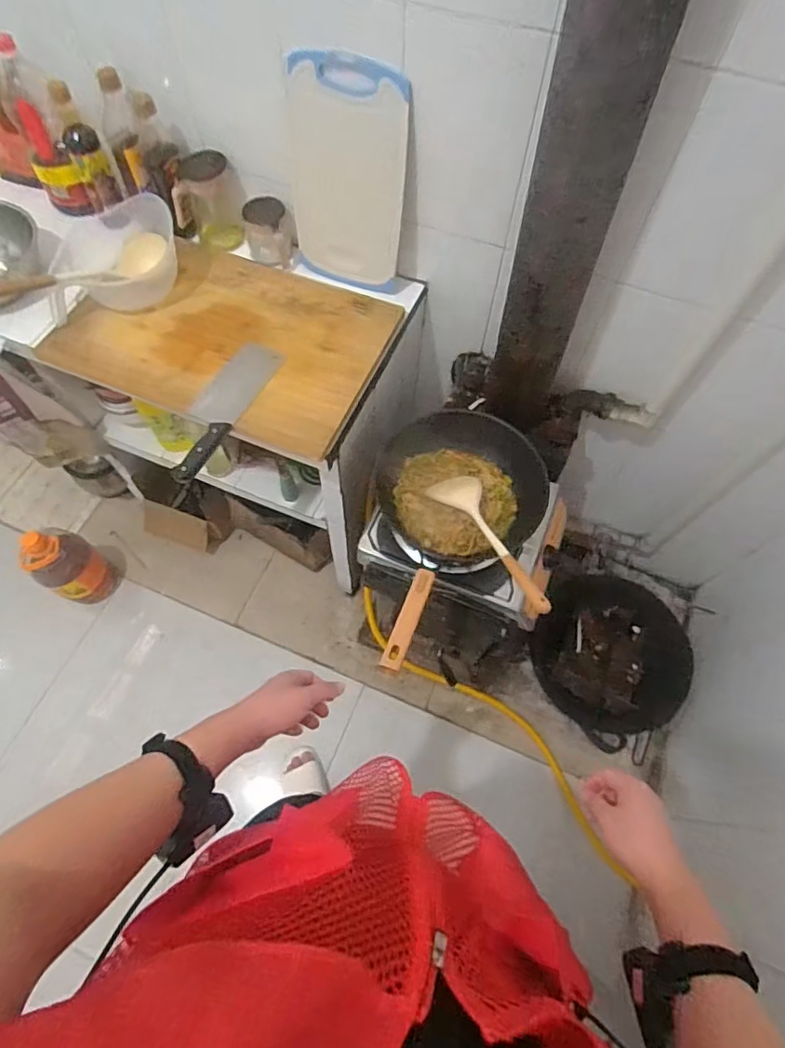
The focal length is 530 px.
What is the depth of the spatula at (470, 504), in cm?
93.4
